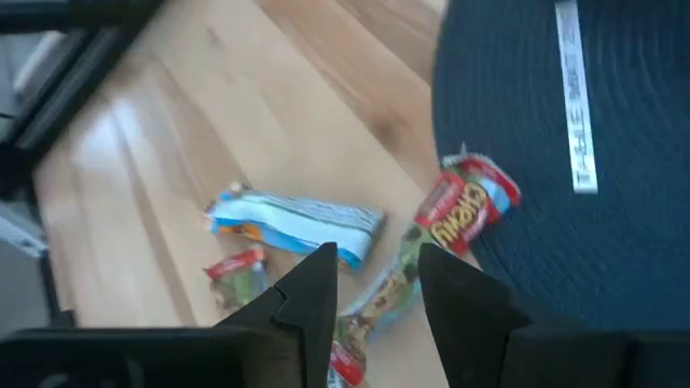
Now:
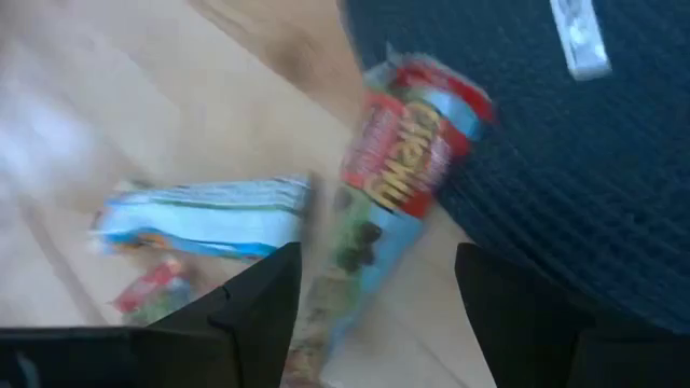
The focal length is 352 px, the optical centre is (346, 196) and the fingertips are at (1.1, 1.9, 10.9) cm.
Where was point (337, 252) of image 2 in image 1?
[404, 265]
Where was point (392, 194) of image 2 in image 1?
[447, 237]
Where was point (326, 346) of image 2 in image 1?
[374, 331]
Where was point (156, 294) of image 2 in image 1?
[243, 271]
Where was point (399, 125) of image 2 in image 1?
[460, 195]
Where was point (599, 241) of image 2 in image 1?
[573, 300]
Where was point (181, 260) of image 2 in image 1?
[263, 250]
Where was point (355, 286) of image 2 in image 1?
[409, 291]
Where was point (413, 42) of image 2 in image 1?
[478, 146]
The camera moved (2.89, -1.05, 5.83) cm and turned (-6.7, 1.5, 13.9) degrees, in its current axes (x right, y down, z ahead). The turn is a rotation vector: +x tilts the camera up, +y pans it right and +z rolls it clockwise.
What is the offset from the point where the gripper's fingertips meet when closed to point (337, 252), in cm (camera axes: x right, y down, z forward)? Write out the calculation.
Match in image 1: (404, 265)
Lens distortion: small
With the camera's turn undone = (404, 265) rotated by (6.7, -1.5, -13.9) degrees = (404, 209)
Shift in x = 404 - 337 = 67 px
Pixels from centre = 404 - 346 = 58 px
Depth = (focal length * move right - pixels from centre * move ahead) / shift = (352 * 2.89 - 58 * 5.83) / 67 = (1017.28 - 338.14) / 67 = 679.14 / 67 = 10.1 cm
Right of the camera = (x - centre x) * depth / focal length = (337 - 346) * 10.1 / 352 = -0.3 cm
Down from the camera = (y - centre y) * depth / focal length = (252 - 196) * 10.1 / 352 = 1.6 cm
From the fingertips = (right, down, depth) - fingertips = (-0.3, 1.6, 10.1) - (1.1, 1.9, 10.9) = (-1.4, -0.3, -0.8) cm
Between the fingers? yes
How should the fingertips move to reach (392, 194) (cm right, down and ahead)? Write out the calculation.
Match in image 1: (447, 237)
Lens distortion: small
With the camera's turn undone = (447, 237) rotated by (6.7, -1.5, -13.9) degrees = (439, 172)
Shift in x = 439 - 392 = 47 px
Pixels from centre = 439 - 346 = 93 px
Depth = (focal length * move right - pixels from centre * move ahead) / shift = (352 * 2.89 - 93 * 5.83) / 47 = (1017.28 - 542.19) / 47 = 475.09 / 47 = 10.1 cm
Right of the camera = (x - centre x) * depth / focal length = (392 - 346) * 10.1 / 352 = 1.3 cm
Down from the camera = (y - centre y) * depth / focal length = (194 - 196) * 10.1 / 352 = -0.1 cm
From the fingertips = (right, down, depth) - fingertips = (1.3, -0.1, 10.1) - (1.1, 1.9, 10.9) = (0.2, -2.0, -0.8) cm
Between the fingers? no
